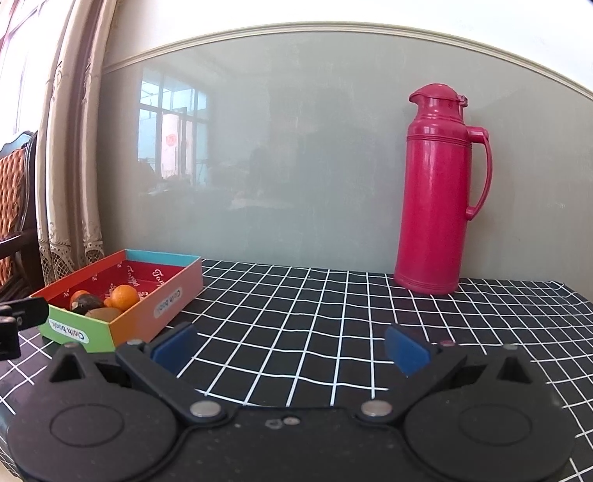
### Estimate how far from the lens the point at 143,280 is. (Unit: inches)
~18.9 in.

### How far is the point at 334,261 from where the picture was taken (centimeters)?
~62.7 cm.

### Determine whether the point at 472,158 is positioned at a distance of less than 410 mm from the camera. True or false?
False.

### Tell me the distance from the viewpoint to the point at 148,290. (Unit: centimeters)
~44.3 cm.

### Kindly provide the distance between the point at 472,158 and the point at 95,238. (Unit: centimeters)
~94.8 cm.

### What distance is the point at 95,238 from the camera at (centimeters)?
~65.5 cm.

